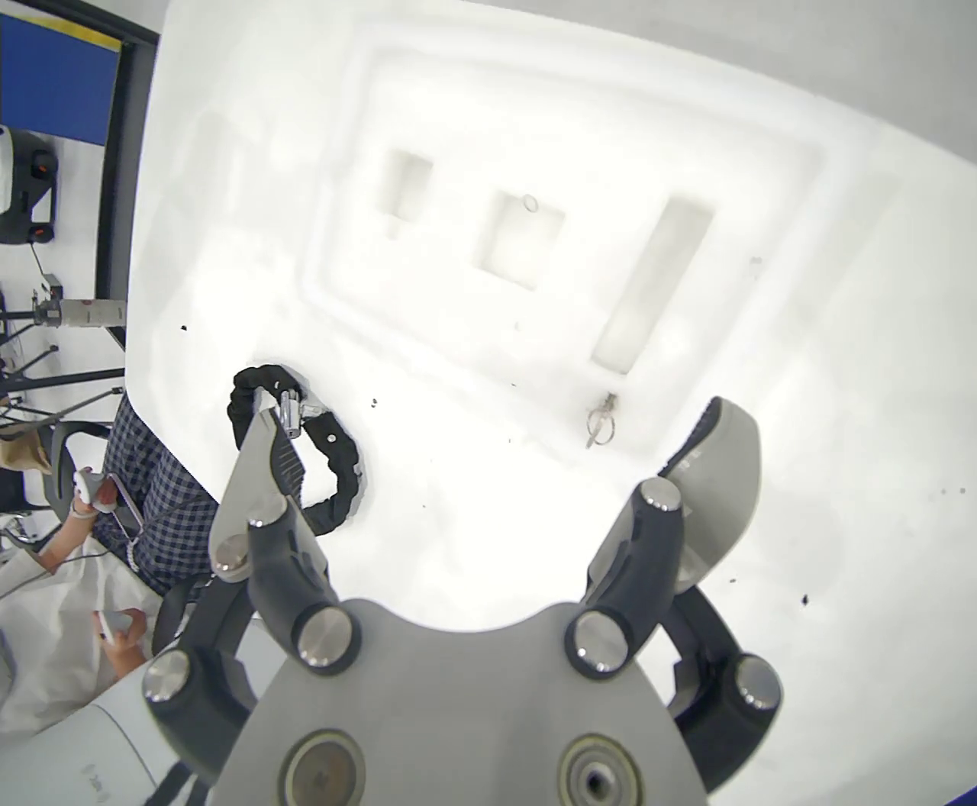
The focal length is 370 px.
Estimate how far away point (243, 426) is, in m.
0.411
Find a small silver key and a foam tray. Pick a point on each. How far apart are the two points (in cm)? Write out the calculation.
Small silver key: at (598, 424), depth ≈ 21.6 cm
Foam tray: at (533, 138), depth ≈ 20.4 cm
Offset in the image plane ≈ 17.1 cm
Depth offset = 21.6 - 20.4 = 1.2 cm
Total distance = sqrt(offset in the image plane^2 + depth offset^2) = sqrt(17.1^2 + 1.2^2) = 17.1 cm
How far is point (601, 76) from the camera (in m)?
0.180
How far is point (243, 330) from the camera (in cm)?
40.4
